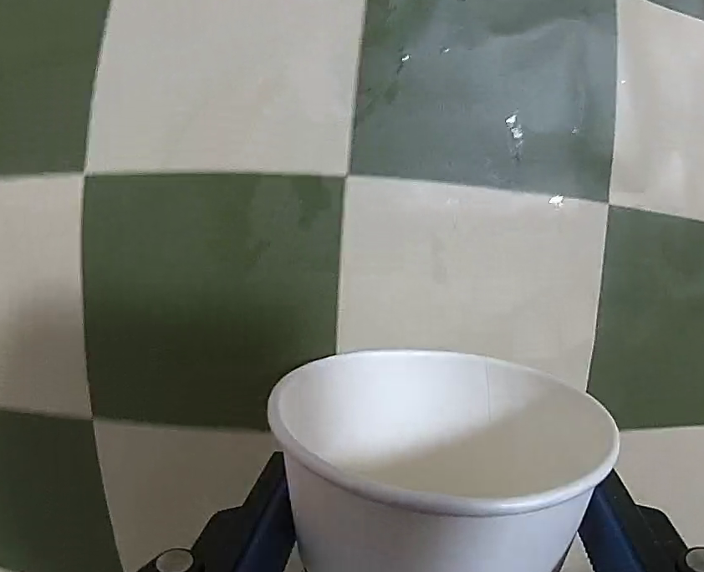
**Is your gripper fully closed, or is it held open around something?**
Held open around something

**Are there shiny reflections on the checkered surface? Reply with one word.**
Yes

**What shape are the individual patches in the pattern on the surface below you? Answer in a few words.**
Roughly square

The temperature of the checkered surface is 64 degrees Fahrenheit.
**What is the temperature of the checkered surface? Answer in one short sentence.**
The checkered surface is at 64 degrees Fahrenheit.

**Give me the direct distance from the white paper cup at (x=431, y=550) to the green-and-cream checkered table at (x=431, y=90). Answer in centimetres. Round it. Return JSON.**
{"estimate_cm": 11}

